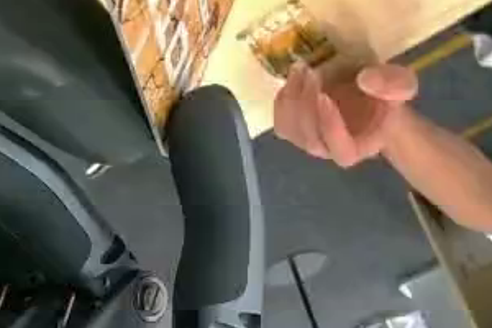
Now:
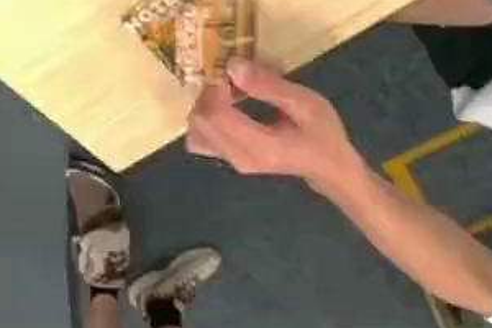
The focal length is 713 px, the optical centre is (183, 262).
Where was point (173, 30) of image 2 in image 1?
[281, 42]
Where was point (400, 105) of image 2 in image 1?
hidden
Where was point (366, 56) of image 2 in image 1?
out of view
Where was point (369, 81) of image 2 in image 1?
hidden
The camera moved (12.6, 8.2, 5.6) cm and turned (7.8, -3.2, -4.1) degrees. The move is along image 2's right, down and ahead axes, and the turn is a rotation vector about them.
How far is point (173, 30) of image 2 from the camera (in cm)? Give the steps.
Same point in image 1: (281, 42)
Lens distortion: small
Corrected for the turn = (281, 42) rotated by (-7.8, 3.2, 4.1) degrees = (330, 152)
Shift in x = 330 − 173 = 157 px
Pixels from centre = 330 − 183 = 147 px
Depth = (focal length × move right − pixels from centre × move ahead) / shift = (713 × 12.6 − 147 × 5.6) / 157 = (8983.8 − 823.2) / 157 = 8160.6 / 157 = 52.0 cm
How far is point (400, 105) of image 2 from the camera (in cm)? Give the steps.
Same point in image 1: hidden, so can't triangulate
Estimated depth ≈ 172.8 cm
